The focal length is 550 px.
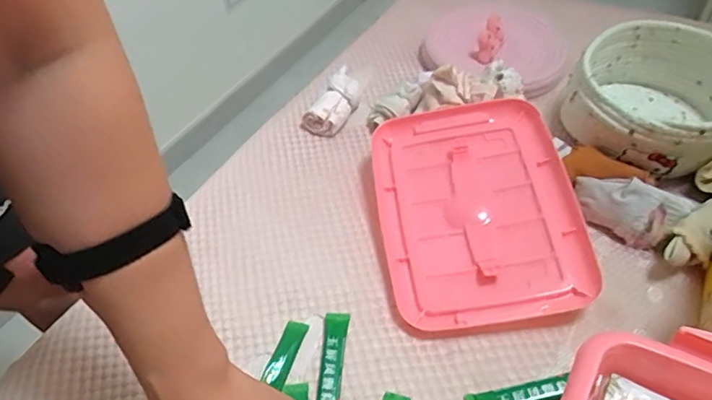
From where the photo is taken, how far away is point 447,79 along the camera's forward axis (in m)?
0.683

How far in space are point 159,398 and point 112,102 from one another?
0.197 meters

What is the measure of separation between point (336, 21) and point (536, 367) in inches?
62.71

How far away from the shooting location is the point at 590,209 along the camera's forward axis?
1.982ft

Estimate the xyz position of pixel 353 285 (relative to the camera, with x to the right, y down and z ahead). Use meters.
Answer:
(-0.003, 0.089, 0.580)

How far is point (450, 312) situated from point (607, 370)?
0.620 ft

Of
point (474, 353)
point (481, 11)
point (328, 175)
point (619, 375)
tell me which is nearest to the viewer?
point (619, 375)

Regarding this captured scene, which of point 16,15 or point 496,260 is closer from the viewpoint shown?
point 16,15

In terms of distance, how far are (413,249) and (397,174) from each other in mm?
99

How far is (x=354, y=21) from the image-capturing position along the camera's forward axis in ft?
6.257

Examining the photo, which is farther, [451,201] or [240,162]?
[240,162]

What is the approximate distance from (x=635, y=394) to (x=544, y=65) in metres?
0.554

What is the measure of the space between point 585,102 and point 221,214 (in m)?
0.438

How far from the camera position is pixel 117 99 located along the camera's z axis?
29.7cm

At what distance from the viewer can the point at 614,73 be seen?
2.423ft

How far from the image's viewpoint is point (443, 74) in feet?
2.192

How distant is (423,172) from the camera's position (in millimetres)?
634

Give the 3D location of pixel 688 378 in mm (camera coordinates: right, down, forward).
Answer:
(211, 113, 351)

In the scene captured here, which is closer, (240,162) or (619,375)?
(619,375)

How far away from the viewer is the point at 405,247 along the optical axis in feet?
1.916

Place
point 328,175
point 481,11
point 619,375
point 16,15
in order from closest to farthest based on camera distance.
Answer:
1. point 16,15
2. point 619,375
3. point 328,175
4. point 481,11

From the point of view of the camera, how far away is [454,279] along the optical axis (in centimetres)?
55.7

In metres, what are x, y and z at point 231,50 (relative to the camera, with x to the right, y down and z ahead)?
(-0.319, -0.382, 1.421)
